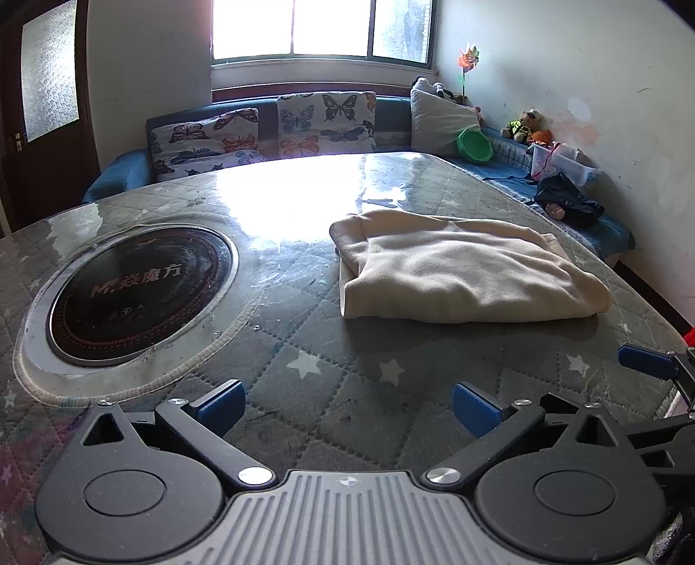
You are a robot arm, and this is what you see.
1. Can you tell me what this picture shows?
A robot gripper faces a table with a grey quilted cover, a folded cream cloth and a round black inset, with a blue sofa and a bright window behind it.
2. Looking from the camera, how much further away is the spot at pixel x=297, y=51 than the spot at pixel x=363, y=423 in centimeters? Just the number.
184.8
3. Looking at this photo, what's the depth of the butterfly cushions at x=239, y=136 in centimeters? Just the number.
148.6
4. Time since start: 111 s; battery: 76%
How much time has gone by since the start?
It has been 111 s since the start.
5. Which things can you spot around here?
I can see a folded cream cloth, a table with a quilted star-patterned cover, a round black inset, a blue sofa with cushions, some soft toys, a pinwheel, a window and a door.
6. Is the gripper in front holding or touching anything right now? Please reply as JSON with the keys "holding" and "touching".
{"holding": null, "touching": null}
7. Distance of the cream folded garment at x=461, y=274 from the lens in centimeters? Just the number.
26.9
